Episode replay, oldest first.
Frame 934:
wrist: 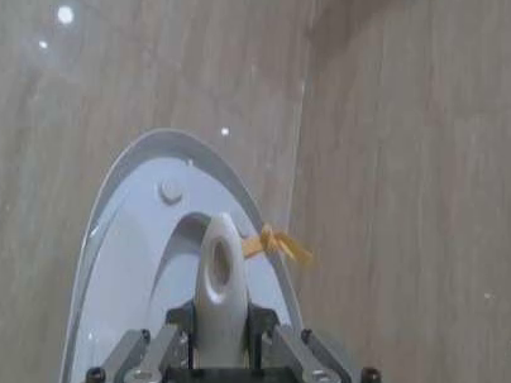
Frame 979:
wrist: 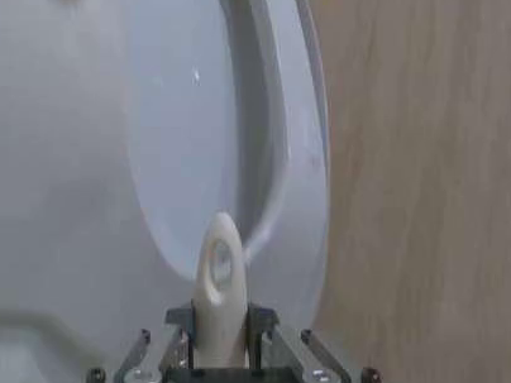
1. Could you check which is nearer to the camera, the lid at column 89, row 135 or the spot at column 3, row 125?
the spot at column 3, row 125
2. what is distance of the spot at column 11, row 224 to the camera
20.4 centimetres
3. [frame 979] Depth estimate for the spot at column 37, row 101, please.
20.8 centimetres
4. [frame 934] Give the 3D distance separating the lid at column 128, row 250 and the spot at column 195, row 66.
56.0 centimetres
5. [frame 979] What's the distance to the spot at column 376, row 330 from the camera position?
70.7 centimetres
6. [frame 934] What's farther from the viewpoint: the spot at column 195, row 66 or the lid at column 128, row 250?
the spot at column 195, row 66
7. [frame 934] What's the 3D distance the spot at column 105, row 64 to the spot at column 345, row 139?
62.0 centimetres
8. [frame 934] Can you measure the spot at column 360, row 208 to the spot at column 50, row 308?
70.2 centimetres
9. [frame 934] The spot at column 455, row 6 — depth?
95.7 centimetres
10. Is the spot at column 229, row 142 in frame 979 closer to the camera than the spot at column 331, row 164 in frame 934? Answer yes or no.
yes
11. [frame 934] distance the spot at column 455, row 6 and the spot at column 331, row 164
38.3 centimetres
